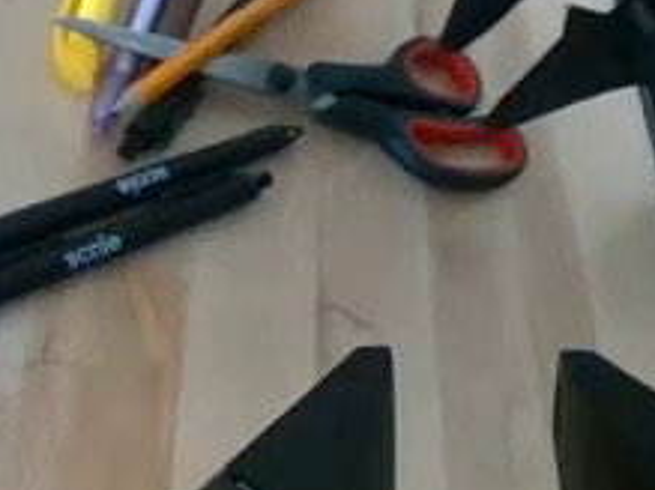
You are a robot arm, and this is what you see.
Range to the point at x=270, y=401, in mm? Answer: That's 297 mm.
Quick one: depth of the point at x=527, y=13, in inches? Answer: It's roughly 18.6 in from the lens.
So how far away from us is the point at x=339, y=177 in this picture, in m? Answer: Looks like 0.358 m.
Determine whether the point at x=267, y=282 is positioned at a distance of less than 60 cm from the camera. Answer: yes
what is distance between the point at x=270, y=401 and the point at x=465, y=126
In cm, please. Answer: They're about 15.0 cm apart.
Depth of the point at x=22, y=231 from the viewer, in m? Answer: It's about 0.279 m away.
